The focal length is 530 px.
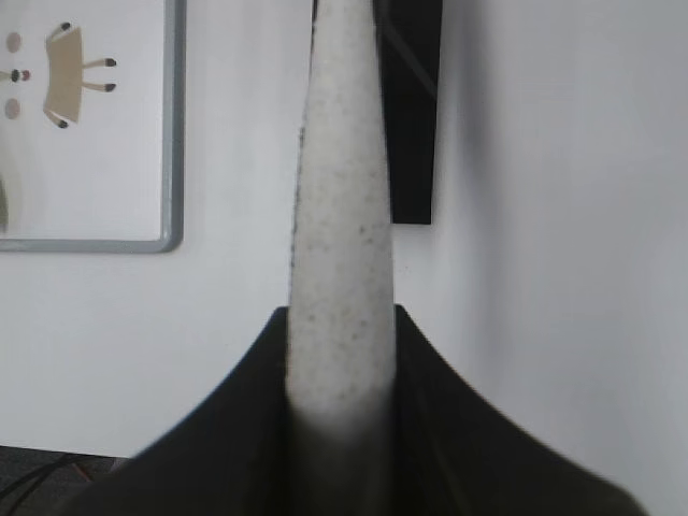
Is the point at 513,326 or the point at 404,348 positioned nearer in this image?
the point at 404,348

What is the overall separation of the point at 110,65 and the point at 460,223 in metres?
0.242

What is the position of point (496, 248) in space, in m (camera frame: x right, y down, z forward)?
(0.092, 0.007, 0.323)

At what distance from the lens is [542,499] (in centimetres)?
5.6

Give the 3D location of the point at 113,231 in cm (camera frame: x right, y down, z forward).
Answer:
(-15.0, -0.4, 34.1)

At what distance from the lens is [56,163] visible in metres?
0.343

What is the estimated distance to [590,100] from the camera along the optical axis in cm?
31.6

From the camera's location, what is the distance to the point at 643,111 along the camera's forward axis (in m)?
0.313

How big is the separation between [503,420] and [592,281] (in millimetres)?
274

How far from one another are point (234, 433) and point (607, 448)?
0.319m

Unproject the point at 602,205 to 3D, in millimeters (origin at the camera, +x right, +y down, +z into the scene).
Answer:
(153, -19, 317)

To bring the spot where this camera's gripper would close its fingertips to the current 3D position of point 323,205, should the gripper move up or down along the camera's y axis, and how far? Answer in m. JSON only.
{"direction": "up", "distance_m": 0.031}

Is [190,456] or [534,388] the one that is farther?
[534,388]

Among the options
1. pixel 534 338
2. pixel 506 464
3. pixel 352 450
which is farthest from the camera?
pixel 534 338

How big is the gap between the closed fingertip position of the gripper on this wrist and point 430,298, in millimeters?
214

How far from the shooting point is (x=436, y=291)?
32.7 centimetres

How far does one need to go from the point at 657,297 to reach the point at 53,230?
0.378 metres

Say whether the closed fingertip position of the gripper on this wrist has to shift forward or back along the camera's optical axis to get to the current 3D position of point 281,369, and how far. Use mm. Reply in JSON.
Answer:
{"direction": "back", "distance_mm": 32}

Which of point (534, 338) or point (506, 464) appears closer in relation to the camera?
point (506, 464)

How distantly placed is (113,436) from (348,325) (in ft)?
1.069

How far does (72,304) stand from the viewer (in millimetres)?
350

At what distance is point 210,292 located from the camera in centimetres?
34.1

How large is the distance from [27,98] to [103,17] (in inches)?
2.83

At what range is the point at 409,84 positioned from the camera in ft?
0.926

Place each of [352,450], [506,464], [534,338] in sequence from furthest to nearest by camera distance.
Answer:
[534,338] > [352,450] > [506,464]

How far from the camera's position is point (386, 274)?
0.307 ft

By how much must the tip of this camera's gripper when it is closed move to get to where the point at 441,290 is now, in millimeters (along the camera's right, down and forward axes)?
(60, 7, 206)
